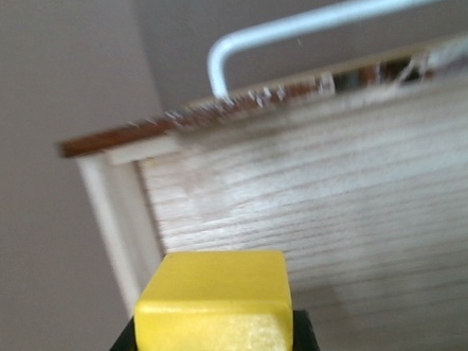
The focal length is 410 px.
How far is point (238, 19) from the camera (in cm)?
34.8
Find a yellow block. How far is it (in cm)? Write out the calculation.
Position in the image: (213, 316)
Edge pixels: (138, 342), (291, 342)
Apparent size = 291 - 138 = 153 px
True size ≈ 4.8 cm
Distance from the camera = focal length × true size / apparent size = 410 × 4.8 / 153 = 12.9 cm
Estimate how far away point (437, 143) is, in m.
0.257
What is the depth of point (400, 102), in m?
0.253
